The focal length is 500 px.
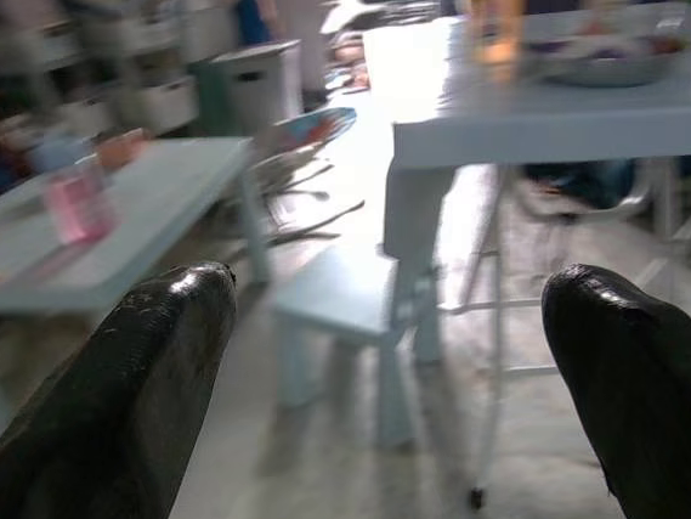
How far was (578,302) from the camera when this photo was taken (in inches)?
3.54

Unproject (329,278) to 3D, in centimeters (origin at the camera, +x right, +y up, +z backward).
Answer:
(-3.2, -4.0, -101.9)

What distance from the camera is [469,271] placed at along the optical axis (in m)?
0.997

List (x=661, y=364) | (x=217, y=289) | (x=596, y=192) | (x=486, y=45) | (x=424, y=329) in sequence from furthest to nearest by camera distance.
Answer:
(x=424, y=329), (x=596, y=192), (x=486, y=45), (x=217, y=289), (x=661, y=364)

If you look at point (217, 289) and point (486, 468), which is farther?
point (486, 468)

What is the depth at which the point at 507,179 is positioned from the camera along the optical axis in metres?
0.887

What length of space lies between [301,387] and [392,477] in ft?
0.894

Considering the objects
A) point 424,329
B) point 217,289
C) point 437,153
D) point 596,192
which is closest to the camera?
point 217,289

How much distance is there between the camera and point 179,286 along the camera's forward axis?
88 millimetres

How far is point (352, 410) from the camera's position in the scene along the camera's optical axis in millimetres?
1086

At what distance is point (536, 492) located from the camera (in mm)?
891

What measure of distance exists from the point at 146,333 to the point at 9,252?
103.2 cm

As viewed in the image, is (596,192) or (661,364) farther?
(596,192)

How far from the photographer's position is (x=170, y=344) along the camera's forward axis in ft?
0.238

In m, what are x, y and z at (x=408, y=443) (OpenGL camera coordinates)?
(0.129, -0.373, -1.002)

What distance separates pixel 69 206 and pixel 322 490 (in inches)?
27.16

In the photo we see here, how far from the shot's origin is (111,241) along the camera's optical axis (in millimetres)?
910

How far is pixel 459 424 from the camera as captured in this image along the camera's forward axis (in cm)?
103.0

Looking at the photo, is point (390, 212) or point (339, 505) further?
point (339, 505)

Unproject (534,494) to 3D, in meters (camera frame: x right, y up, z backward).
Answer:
(0.347, -0.429, -0.891)

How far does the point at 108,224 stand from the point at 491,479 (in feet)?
2.839

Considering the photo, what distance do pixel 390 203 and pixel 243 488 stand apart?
63.3 centimetres

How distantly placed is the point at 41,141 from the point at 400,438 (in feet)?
2.764
